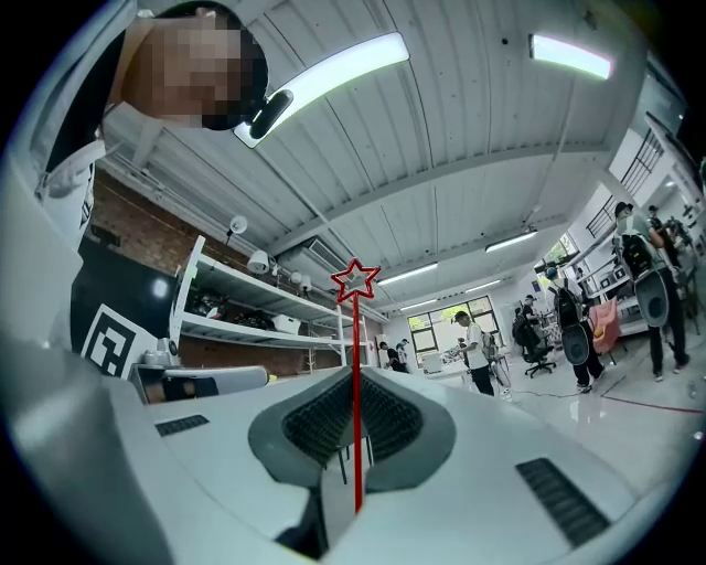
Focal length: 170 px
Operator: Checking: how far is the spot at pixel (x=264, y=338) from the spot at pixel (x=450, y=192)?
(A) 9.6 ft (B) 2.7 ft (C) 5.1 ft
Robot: (A) 9.6 ft
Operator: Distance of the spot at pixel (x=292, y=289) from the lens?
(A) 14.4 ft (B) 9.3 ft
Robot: (B) 9.3 ft
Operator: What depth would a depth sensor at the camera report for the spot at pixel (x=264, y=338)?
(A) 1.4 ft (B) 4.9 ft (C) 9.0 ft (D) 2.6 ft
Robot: (B) 4.9 ft
